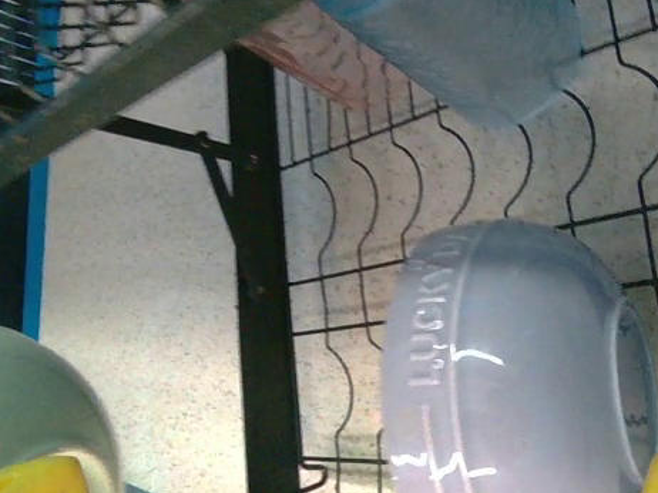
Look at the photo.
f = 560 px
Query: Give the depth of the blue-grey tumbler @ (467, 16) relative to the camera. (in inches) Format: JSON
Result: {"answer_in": 9.6}
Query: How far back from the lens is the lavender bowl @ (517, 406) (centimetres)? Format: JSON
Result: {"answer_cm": 17.0}
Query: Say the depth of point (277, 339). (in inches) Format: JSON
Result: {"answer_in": 16.2}
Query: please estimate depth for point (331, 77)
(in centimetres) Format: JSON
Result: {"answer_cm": 37.4}
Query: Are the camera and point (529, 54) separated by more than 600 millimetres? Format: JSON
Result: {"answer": false}
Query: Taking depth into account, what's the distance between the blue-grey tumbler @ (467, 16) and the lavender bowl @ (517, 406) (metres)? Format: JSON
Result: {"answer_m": 0.167}
